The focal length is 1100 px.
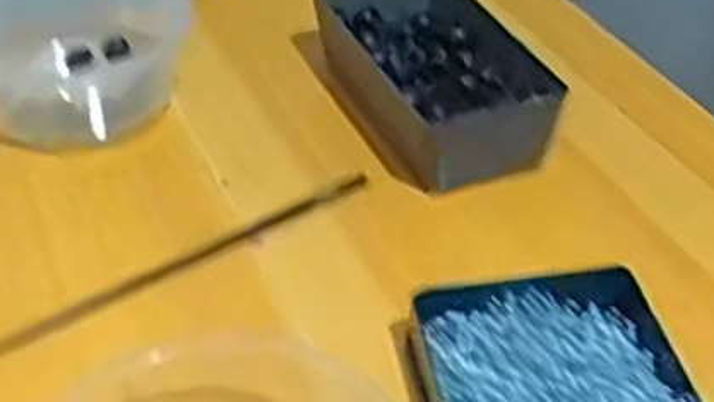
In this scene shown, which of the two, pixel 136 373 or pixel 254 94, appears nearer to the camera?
pixel 136 373

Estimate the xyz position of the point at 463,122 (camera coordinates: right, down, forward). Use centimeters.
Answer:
(5.8, -4.3, 59.3)

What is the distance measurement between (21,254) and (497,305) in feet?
0.82

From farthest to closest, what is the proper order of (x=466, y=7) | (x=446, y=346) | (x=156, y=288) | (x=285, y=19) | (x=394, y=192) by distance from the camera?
1. (x=285, y=19)
2. (x=466, y=7)
3. (x=394, y=192)
4. (x=156, y=288)
5. (x=446, y=346)

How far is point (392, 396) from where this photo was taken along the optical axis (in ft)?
1.58

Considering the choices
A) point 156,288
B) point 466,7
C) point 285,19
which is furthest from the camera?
point 285,19

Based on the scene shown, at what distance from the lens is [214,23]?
30.10 inches

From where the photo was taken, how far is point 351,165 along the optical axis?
637 mm

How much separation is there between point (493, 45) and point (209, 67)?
0.20m

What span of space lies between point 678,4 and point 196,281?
824mm

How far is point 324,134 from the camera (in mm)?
665

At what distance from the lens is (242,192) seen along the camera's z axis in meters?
0.61

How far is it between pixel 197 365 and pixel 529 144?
21.8cm

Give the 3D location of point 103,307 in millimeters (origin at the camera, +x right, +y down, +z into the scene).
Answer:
(-124, 52, 540)

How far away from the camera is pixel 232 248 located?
0.57 metres

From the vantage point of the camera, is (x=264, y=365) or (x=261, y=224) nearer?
(x=264, y=365)

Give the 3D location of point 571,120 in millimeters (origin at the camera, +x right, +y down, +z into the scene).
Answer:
(131, -49, 668)

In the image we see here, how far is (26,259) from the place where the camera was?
1.866ft

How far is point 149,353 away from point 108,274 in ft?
0.21

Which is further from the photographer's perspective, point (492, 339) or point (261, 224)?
point (261, 224)

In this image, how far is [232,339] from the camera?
51.9 cm

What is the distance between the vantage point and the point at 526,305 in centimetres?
50.0

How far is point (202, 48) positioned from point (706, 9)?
66.5cm
